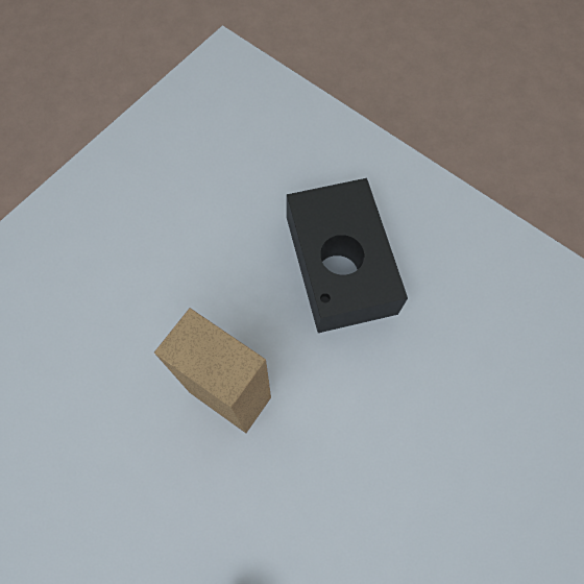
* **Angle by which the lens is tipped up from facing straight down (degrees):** 21
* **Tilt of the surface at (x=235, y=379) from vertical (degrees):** 90
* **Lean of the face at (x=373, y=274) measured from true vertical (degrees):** 90
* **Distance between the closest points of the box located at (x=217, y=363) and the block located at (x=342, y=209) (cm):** 9.9
